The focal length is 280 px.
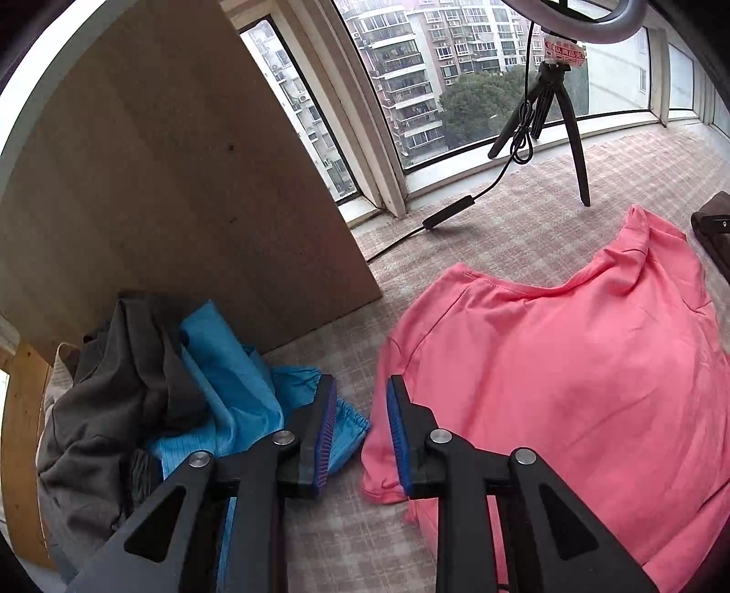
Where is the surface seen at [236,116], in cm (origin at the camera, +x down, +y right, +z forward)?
(-15.6, -10.1, 17.2)

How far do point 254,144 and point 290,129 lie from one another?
32 mm

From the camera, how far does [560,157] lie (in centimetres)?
30.3

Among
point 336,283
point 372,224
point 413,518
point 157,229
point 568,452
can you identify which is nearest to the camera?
point 568,452

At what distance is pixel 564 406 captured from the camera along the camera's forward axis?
161 mm

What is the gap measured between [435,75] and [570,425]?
0.45m

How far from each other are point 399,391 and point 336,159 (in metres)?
0.36

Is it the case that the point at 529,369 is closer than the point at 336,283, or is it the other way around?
the point at 529,369

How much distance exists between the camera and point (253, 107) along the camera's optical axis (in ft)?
0.56

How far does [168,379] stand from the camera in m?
0.16

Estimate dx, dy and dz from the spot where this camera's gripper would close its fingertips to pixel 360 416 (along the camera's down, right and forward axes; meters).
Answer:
(0.050, 0.001, 0.080)

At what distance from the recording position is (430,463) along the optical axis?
6.8 cm

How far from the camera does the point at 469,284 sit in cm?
24.3

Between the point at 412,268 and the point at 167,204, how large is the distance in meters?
0.26

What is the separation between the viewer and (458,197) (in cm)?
32.3

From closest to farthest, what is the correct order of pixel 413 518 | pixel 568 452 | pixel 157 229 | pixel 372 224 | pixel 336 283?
pixel 568 452 < pixel 413 518 < pixel 157 229 < pixel 336 283 < pixel 372 224

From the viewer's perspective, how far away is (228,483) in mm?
60

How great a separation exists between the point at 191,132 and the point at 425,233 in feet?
0.87

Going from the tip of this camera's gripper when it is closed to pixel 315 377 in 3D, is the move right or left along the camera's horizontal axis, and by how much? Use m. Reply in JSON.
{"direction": "left", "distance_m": 0.040}

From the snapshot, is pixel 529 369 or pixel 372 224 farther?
pixel 372 224

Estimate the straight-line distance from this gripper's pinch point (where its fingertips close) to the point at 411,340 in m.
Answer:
0.12

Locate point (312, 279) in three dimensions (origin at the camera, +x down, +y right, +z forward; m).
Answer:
(-0.030, -0.050, 0.290)

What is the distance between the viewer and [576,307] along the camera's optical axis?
19.3cm

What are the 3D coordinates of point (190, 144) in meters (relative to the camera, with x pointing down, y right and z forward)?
(-0.138, -0.143, 0.173)

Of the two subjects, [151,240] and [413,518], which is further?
[151,240]

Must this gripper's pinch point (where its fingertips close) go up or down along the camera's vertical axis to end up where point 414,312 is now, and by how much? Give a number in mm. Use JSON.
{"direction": "up", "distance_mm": 32}
